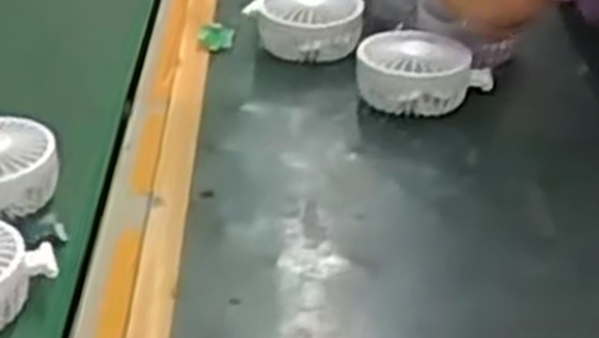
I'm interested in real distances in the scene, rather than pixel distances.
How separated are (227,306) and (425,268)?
5.11 inches

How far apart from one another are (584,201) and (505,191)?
2.10 inches

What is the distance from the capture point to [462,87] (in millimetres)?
858

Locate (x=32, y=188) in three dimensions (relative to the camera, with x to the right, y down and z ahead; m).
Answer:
(-0.178, 0.013, 0.751)

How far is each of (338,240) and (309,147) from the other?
10.6 centimetres

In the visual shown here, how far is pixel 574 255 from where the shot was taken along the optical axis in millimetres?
723

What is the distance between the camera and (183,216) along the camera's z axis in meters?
0.76

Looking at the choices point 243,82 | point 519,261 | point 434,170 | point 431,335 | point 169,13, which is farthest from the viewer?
point 169,13

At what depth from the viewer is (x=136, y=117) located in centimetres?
86.2

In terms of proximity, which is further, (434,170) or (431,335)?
(434,170)

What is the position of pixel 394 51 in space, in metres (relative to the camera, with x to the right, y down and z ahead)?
(0.073, -0.090, 0.854)

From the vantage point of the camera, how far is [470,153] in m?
0.81

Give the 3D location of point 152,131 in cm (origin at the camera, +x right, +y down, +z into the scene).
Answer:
(-11.0, -2.8, 84.1)

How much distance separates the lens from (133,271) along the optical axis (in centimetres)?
69.1

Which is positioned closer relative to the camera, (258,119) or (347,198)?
(347,198)

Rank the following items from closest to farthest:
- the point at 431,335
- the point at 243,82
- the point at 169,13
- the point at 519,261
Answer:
the point at 431,335 < the point at 519,261 < the point at 243,82 < the point at 169,13

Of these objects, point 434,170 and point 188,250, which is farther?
point 434,170

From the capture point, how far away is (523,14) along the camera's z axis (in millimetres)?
825

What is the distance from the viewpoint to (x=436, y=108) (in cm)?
85.5

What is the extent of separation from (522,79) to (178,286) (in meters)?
0.37

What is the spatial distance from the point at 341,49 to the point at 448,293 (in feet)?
1.04

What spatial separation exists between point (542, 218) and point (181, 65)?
13.68 inches

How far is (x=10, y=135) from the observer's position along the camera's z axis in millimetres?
766
